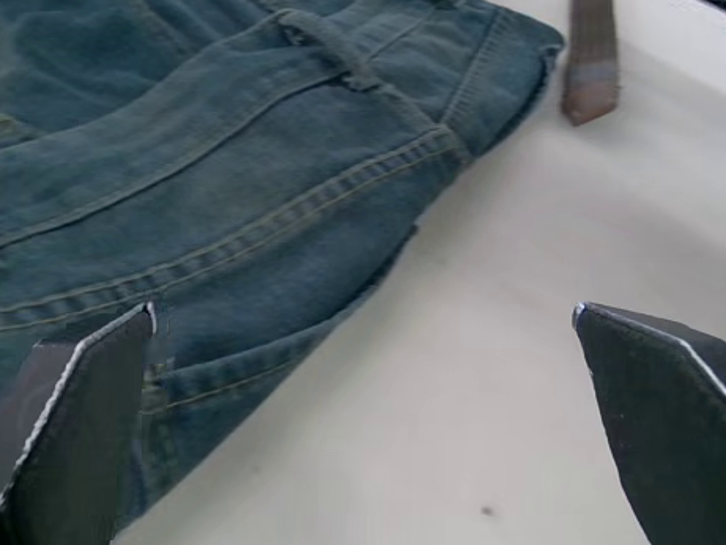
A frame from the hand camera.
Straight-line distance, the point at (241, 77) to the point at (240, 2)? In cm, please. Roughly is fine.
As the crow flies, the point at (241, 77) to the point at (240, 2) is 9 cm.
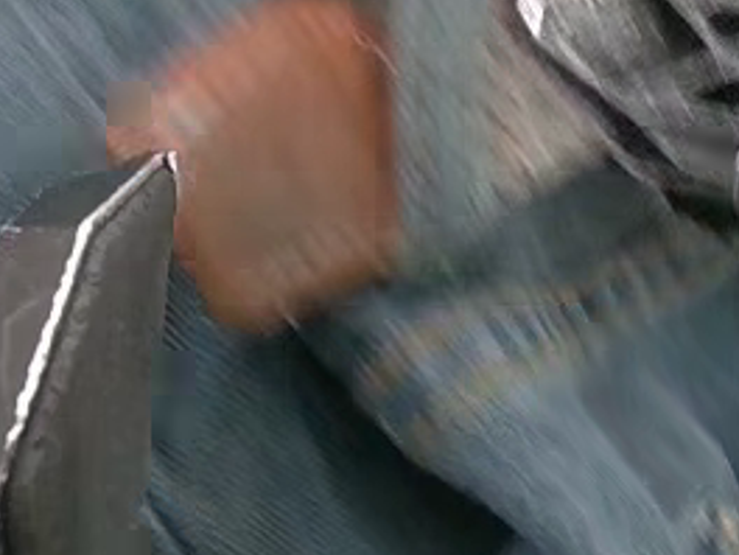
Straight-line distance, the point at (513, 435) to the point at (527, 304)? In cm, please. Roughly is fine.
As the crow flies, the point at (513, 435) to the point at (527, 304) is 2 cm.
